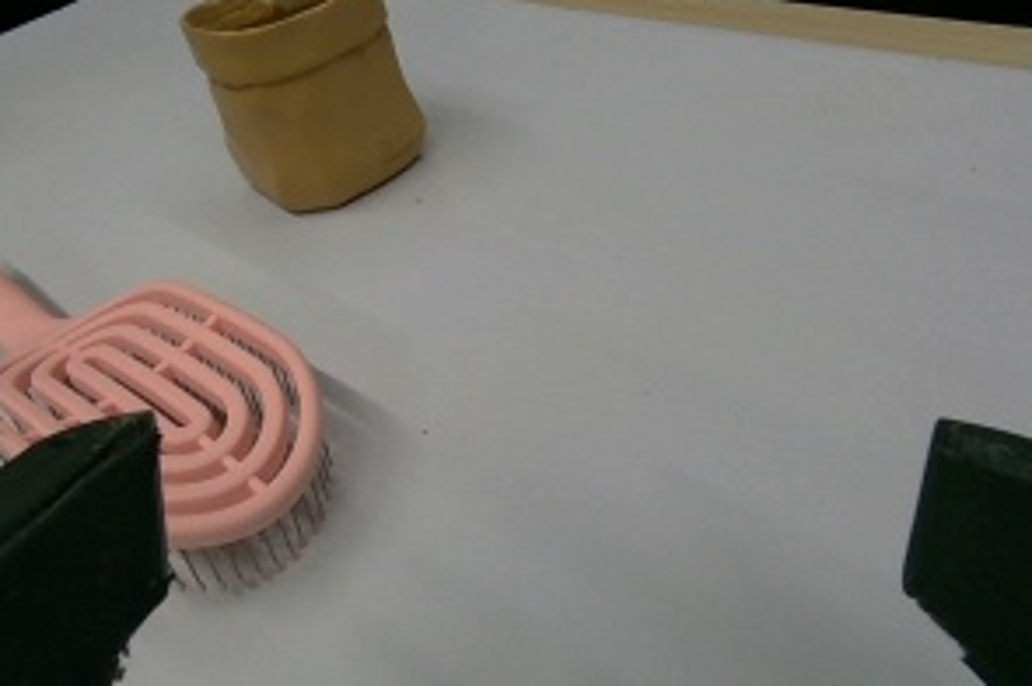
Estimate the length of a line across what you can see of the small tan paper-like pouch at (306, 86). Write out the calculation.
True size ≈ 7.4 cm
Edges: (221, 120), (394, 53)
Apparent size = √((394 - 221)² + (120 - 53)²) = 186 px
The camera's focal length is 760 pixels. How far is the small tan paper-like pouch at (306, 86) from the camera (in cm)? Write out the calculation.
Depth = focal length × true size / apparent size = 760 × 7.4 / 186 = 30.2 cm
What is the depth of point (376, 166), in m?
0.318
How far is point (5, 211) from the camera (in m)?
0.371
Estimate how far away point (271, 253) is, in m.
0.306
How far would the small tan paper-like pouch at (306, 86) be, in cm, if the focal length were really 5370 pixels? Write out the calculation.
Depth = focal length × true size / apparent size = 5370 × 7.4 / 186 = 213.6 cm
